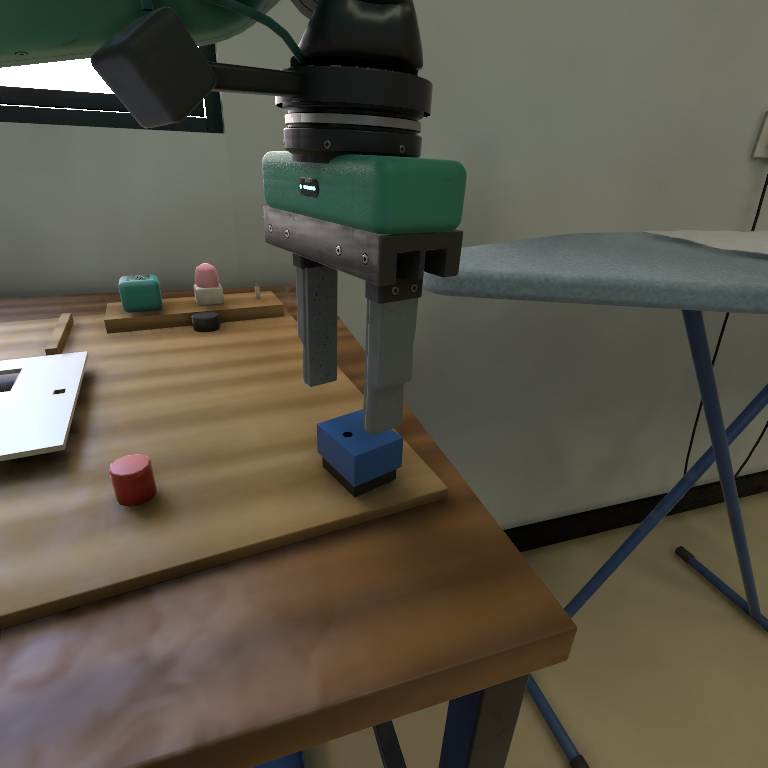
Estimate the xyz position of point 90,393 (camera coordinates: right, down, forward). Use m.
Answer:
(-0.247, 0.008, 0.392)

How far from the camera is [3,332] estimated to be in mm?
512

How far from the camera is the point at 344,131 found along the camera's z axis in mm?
188

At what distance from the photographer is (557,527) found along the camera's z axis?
1304 millimetres

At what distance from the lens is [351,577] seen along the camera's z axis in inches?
9.44

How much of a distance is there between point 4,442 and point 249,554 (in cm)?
18.3

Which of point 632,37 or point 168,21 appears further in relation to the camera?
point 632,37

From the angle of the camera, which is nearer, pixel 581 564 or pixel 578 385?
pixel 578 385

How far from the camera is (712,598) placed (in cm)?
118.4

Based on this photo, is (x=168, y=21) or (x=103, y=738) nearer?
(x=168, y=21)

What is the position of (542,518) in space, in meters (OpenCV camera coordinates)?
(0.438, 0.372, 1.285)

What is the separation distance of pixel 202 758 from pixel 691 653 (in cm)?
124.9

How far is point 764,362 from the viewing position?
1302mm

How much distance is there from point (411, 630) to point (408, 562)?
0.132ft

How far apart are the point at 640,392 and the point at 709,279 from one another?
2.667 ft

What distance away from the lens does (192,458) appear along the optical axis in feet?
1.031

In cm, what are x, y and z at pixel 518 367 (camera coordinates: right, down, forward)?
(29.8, -3.7, 103.1)

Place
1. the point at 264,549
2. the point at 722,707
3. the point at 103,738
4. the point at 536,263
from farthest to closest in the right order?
the point at 722,707, the point at 536,263, the point at 264,549, the point at 103,738

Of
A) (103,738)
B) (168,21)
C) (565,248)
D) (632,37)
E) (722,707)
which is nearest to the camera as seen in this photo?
(168,21)

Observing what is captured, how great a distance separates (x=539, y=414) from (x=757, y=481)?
99.9cm

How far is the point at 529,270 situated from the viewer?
18.47 inches

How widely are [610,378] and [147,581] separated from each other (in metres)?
1.133

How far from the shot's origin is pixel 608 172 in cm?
89.6
